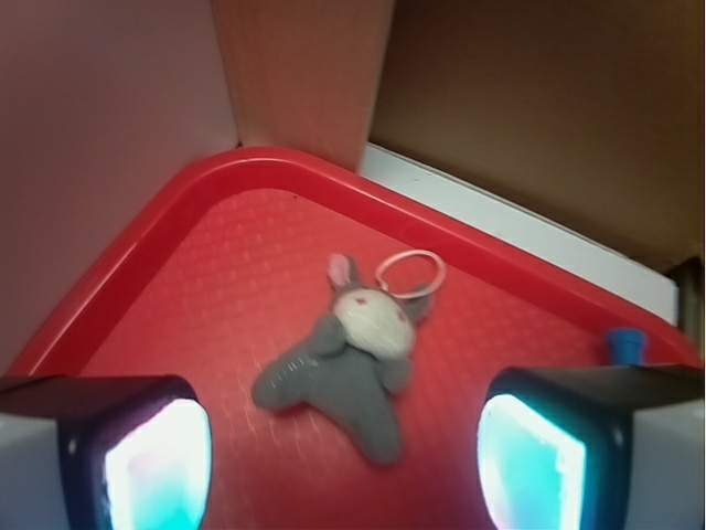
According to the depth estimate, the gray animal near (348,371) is 13.3 centimeters from the camera.
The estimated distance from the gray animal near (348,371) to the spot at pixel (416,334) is 5.3 centimeters.
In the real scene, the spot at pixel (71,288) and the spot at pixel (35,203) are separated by 4.3 centimeters, point to point.
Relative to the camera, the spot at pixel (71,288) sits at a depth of 15.4 centimeters.
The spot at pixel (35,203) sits 12.7 centimeters from the camera.
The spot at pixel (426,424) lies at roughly 15.6 centimeters from the camera.
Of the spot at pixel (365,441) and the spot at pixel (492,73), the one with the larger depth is the spot at pixel (492,73).
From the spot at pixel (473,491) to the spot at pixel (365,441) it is 5.6 centimeters.
